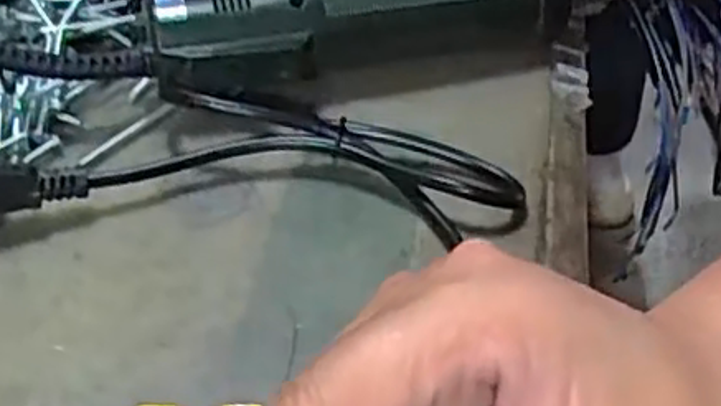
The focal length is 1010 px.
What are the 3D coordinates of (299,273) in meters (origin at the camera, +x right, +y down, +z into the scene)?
(-0.021, 0.024, 0.353)

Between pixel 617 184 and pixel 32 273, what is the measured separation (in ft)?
4.177

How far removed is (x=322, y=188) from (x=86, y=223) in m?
0.087

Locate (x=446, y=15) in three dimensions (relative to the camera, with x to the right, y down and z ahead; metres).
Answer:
(0.037, -0.080, 0.430)

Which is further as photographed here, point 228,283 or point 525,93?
point 525,93

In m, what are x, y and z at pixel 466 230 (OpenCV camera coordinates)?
(0.039, 0.010, 0.372)

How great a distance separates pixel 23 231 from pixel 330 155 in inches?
4.53

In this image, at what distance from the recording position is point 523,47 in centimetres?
45.2

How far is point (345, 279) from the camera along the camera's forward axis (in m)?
0.348

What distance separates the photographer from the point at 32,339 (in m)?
0.330

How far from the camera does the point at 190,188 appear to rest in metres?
0.388

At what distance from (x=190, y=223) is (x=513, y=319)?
0.225 metres

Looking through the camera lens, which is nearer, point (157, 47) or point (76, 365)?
point (76, 365)

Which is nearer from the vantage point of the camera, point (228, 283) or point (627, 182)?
point (228, 283)

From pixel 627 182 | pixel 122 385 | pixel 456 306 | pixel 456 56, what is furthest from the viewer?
pixel 627 182

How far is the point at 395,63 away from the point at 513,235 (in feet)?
0.366

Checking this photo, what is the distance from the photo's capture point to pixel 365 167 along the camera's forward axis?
1.266ft

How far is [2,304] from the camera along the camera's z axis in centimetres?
34.1

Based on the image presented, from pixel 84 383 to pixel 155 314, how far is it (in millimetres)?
33

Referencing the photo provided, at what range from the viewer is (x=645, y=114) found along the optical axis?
147.6 cm

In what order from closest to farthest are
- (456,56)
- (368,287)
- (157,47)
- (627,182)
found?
(368,287) < (157,47) < (456,56) < (627,182)

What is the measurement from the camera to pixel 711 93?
0.554 m

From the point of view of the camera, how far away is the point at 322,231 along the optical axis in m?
0.370
